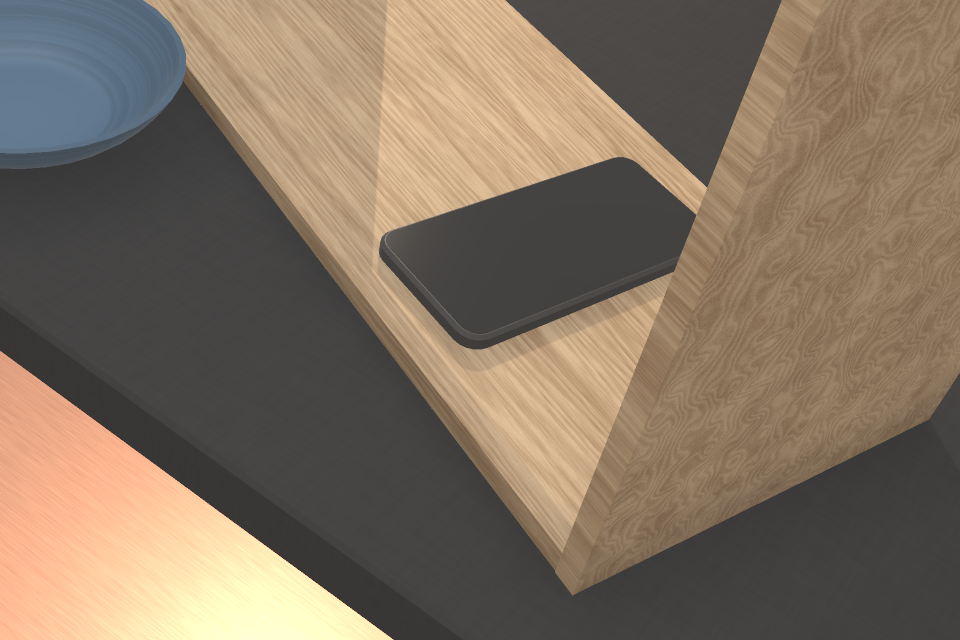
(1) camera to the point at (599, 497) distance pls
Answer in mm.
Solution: roughly 386 mm
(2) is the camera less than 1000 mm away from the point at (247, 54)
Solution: yep
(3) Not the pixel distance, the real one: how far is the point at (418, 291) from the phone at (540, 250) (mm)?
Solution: roughly 59 mm
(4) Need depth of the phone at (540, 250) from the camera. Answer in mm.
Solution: roughly 513 mm
